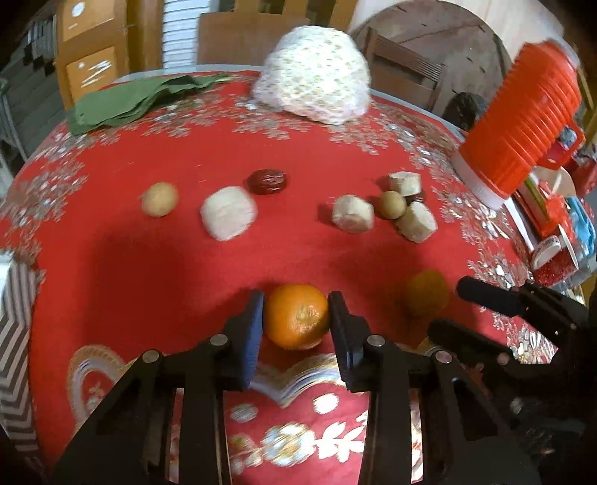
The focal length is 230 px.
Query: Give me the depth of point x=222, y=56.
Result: 59.2 cm
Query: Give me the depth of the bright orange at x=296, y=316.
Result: 10.0 cm
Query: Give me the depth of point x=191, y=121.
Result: 21.4 cm
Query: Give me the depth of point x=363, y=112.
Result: 27.1 cm
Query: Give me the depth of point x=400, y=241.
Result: 17.8 cm
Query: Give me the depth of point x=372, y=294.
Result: 14.7 cm
